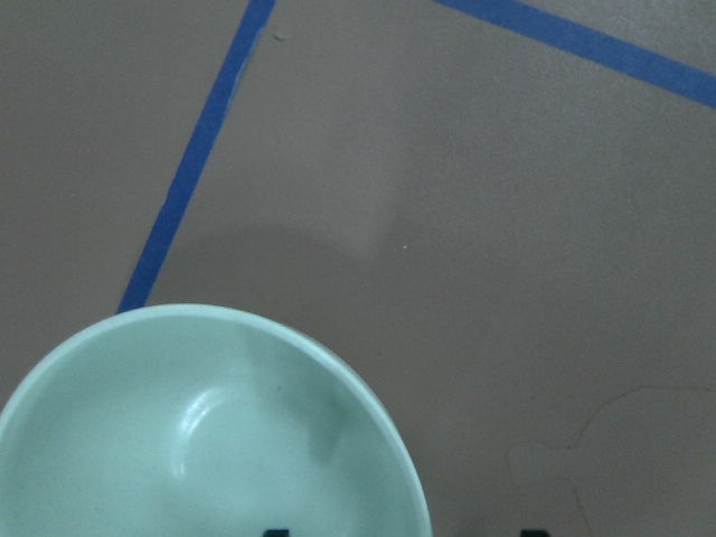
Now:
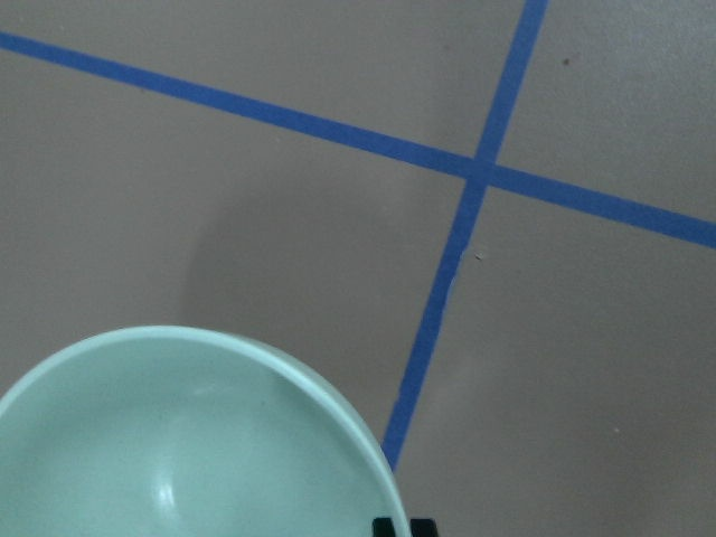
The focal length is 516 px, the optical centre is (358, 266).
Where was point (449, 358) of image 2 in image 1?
[229, 157]
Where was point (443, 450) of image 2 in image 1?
[211, 266]
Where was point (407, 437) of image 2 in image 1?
[171, 250]
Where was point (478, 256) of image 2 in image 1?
[276, 36]
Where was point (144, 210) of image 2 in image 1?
out of view
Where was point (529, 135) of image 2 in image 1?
out of view
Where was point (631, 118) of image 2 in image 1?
out of view
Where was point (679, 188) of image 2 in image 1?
out of view
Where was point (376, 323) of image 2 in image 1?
[150, 111]
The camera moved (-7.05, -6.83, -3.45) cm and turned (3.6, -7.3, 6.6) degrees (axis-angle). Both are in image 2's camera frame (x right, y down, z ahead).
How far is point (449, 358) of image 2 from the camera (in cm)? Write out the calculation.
Match in image 1: (229, 157)
Lens distortion: small
Corrected for the turn = (229, 157) rotated by (-3.6, 7.3, -6.6) degrees = (289, 204)
Parallax in x = 289 - 449 = -160 px
Pixels from centre = 289 - 358 = -69 px
Depth = (focal length · move right - pixels from centre · move ahead) / parallax = (516 · (-7.05) - (-69) · (-3.45)) / (-160) = (-3637.8 - 238.05) / (-160) = -3875.85 / (-160) = 24.2 cm
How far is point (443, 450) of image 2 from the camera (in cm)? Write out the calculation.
Match in image 1: (211, 266)
Lens distortion: small
Corrected for the turn = (211, 266) rotated by (-3.6, 7.3, -6.6) degrees = (282, 311)
Parallax in x = 282 - 443 = -161 px
Pixels from centre = 282 - 358 = -76 px
Depth = (focal length · move right - pixels from centre · move ahead) / parallax = (516 · (-7.05) - (-76) · (-3.45)) / (-161) = (-3637.8 - 262.2) / (-161) = -3900 / (-161) = 24.2 cm
